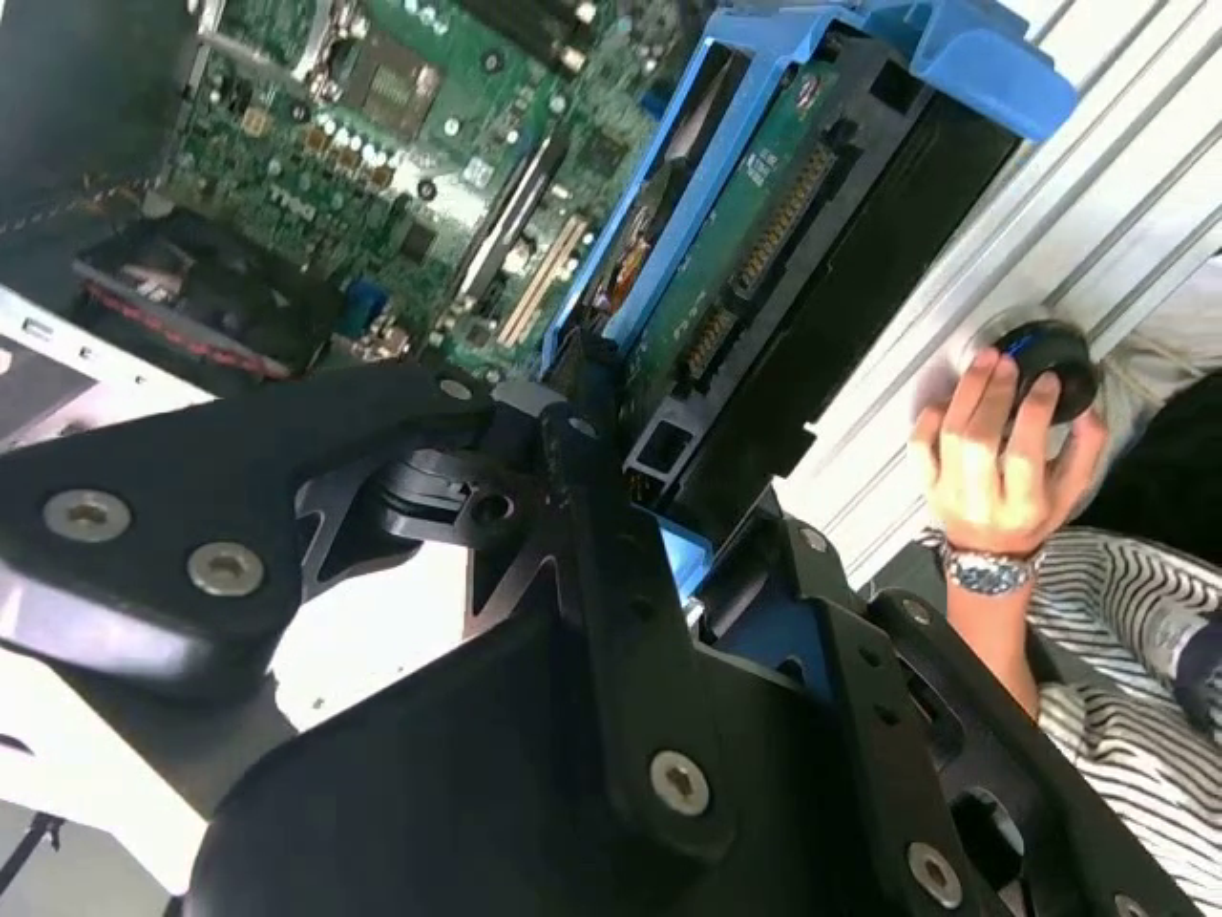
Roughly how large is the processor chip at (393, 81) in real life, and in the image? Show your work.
Physical size ≈ 4.1 cm
Opposite edges: (370, 119), (413, 51)
Size in pixels = √((413 - 370)² + (119 - 51)²) = 80 px
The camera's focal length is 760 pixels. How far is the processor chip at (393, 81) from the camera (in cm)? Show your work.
Distance from the camera = focal length × physical size / size in pixels = 760 × 4.1 / 80 = 38.9 cm
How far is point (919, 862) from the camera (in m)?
0.07
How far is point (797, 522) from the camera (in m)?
0.13
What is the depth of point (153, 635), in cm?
6.0
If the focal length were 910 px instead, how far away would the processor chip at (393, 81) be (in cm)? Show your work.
Distance from the camera = focal length × physical size / size in pixels = 910 × 4.1 / 80 = 46.6 cm
